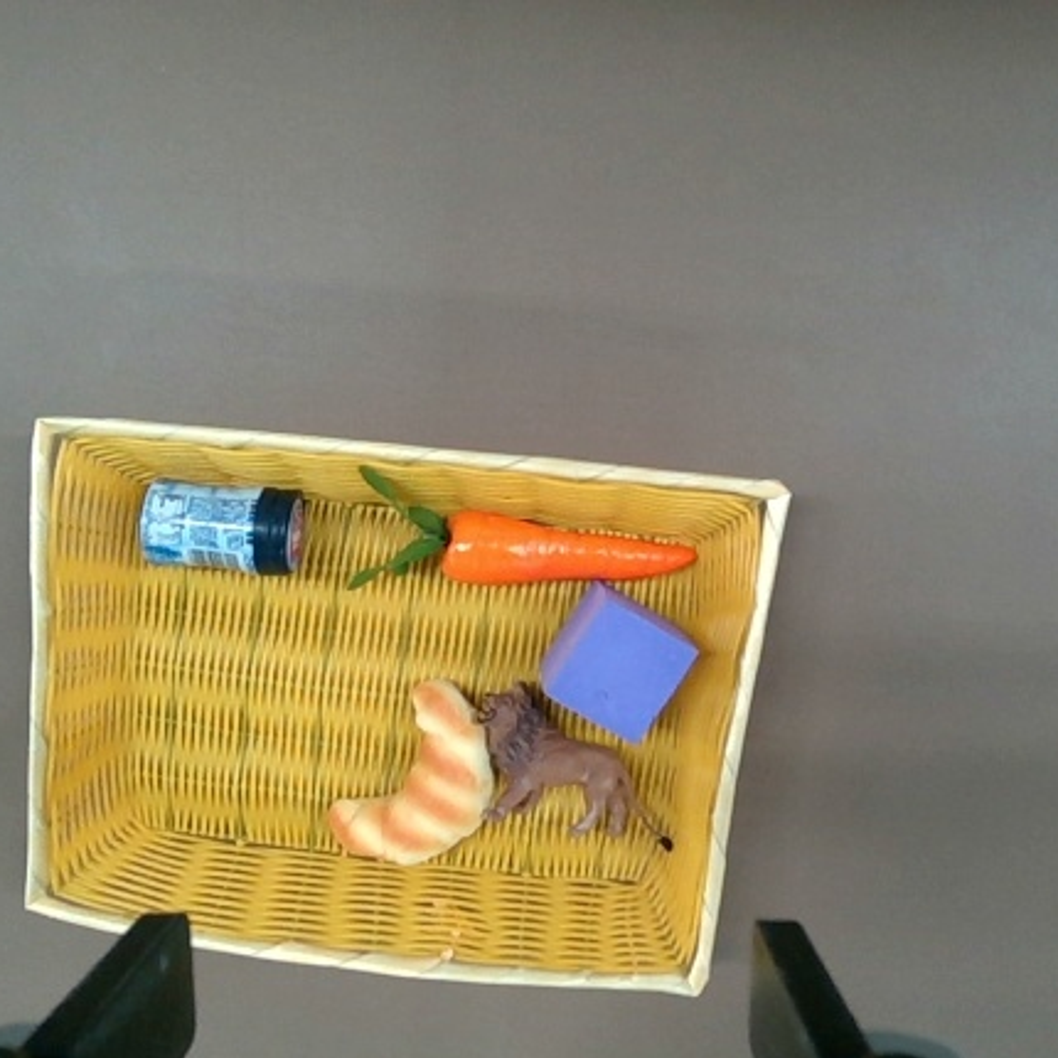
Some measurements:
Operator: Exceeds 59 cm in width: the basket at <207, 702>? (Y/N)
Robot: N
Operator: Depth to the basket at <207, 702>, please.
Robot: 57.1 cm
